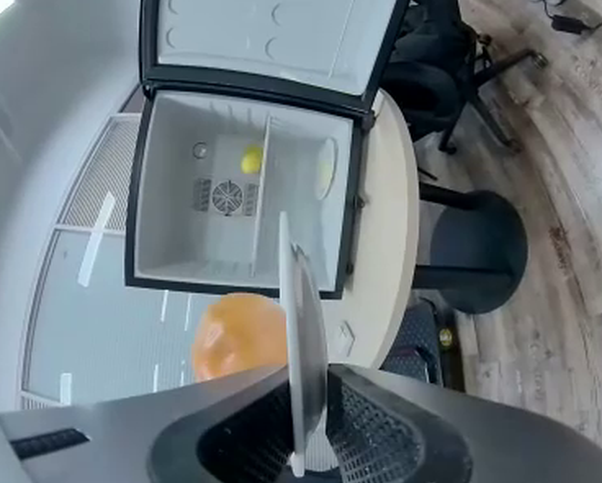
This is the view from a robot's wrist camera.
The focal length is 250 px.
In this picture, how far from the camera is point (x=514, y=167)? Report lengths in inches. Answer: 30.6
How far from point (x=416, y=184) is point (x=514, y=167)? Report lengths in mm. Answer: 813
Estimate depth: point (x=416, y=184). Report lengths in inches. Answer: 14.5
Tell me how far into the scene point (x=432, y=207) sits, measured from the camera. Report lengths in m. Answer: 1.231
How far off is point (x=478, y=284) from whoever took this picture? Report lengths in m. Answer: 0.734
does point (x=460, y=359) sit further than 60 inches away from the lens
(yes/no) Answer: No
